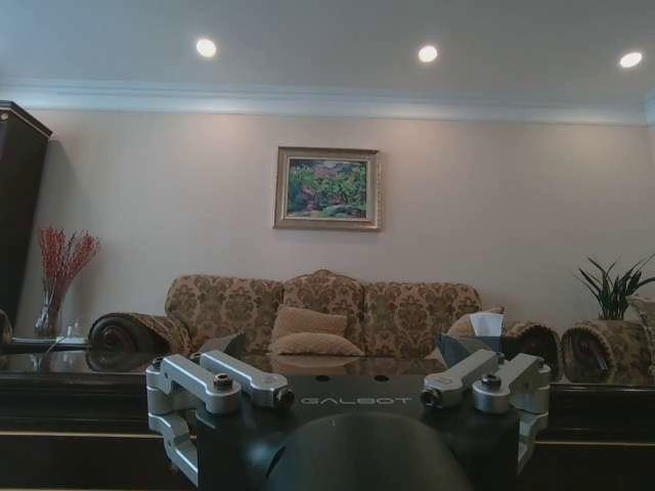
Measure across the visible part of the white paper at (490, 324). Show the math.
True span ~ 8.2 cm
Endpoints: (472, 324), (501, 324)
Span in the image = 501 - 472 = 29 px
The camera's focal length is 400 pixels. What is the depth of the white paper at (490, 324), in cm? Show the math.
Depth = focal length * true span / span in the image = 400 * 8.2 / 29 = 113.1 cm
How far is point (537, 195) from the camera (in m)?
3.10
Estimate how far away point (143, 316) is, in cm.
203.0
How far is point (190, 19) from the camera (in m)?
2.55
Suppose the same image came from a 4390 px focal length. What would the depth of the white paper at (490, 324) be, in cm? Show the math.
Depth = focal length * true span / span in the image = 4390 * 8.2 / 29 = 1241.3 cm
